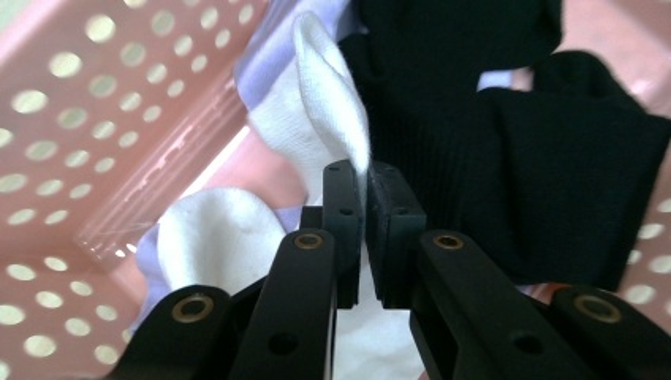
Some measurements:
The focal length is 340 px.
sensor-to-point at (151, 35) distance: 0.12 metres
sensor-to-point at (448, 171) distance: 0.14 metres
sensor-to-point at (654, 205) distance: 0.15 metres
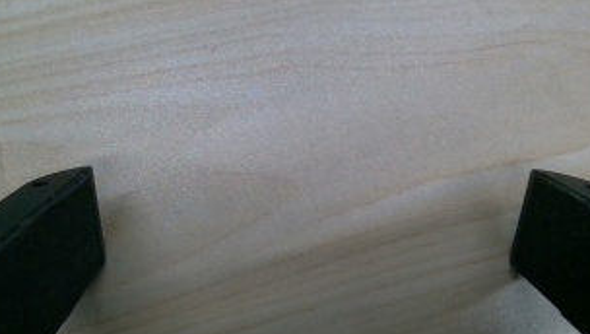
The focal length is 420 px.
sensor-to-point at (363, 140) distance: 0.10 metres
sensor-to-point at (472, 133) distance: 0.10 metres
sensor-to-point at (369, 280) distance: 0.10 metres
